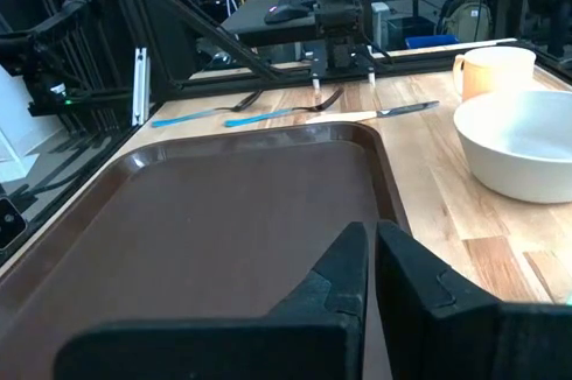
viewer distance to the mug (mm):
464
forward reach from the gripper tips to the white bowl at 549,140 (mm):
329
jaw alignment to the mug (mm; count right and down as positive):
[196, -15]
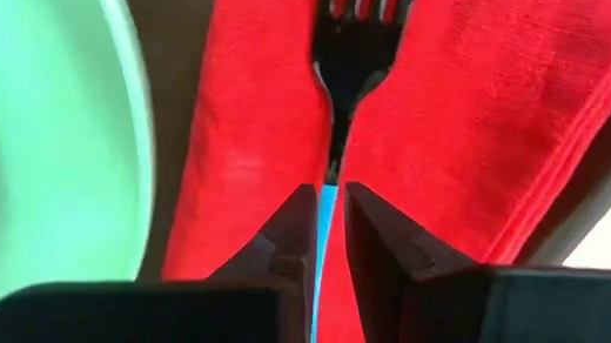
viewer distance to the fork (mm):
111
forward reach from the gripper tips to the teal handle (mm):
16
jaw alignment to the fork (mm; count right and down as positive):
[8, -43]
